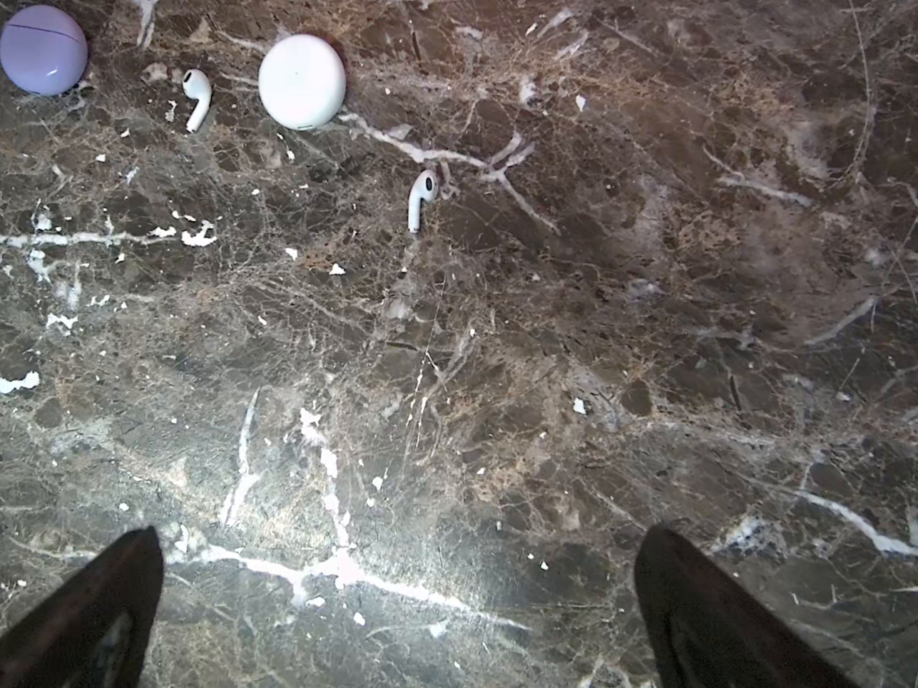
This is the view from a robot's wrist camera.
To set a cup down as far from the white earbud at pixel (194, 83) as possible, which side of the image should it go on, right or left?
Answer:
right
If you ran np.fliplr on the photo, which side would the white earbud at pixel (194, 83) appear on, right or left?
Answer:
right
